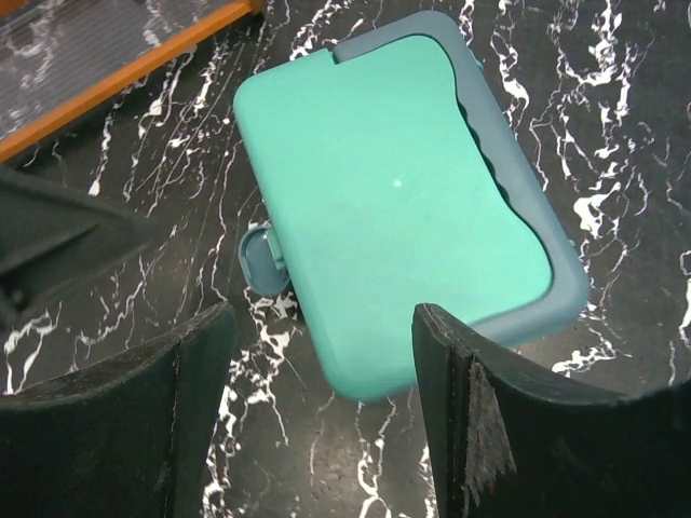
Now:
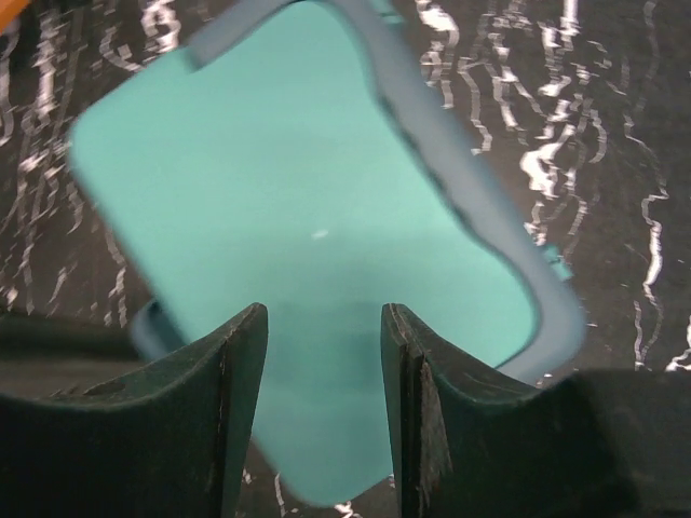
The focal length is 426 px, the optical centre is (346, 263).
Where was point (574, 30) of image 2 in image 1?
[625, 112]
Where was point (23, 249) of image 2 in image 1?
[150, 205]
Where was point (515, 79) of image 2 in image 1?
[572, 140]
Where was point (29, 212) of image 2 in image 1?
[163, 178]
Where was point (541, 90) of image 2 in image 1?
[596, 152]
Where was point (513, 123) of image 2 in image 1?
[568, 173]
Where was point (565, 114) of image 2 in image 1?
[614, 173]
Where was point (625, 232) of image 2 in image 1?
[663, 278]
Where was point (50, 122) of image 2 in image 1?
[199, 116]
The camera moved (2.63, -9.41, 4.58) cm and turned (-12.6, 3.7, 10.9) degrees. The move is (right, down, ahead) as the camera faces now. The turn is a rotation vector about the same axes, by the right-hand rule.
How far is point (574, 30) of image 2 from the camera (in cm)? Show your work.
Match in image 1: (625, 112)
Lens distortion: small
Without the rotation = (625, 112) rotated by (12.6, -3.7, -10.9) degrees = (574, -50)
Parallax in y = -50 − 30 = -80 px
Pixels from centre = -50 − 263 = -313 px
Depth = (focal length × move down − pixels from centre × move ahead) / parallax = (426 × (-9.41) − (-313) × 4.58) / (-80) = (-4008.66 − (-1433.54)) / (-80) = -2575.12 / (-80) = 32.2 cm
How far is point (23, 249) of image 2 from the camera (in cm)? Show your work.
Match in image 1: (150, 205)
Lens distortion: small
Without the rotation = (150, 205) rotated by (12.6, -3.7, -10.9) degrees = (88, 147)
Parallax in y = 147 − 249 = -102 px
Pixels from centre = 147 − 263 = -116 px
Depth = (focal length × move down − pixels from centre × move ahead) / parallax = (426 × (-9.41) − (-116) × 4.58) / (-102) = (-4008.66 − (-531.28)) / (-102) = -3477.38 / (-102) = 34.1 cm
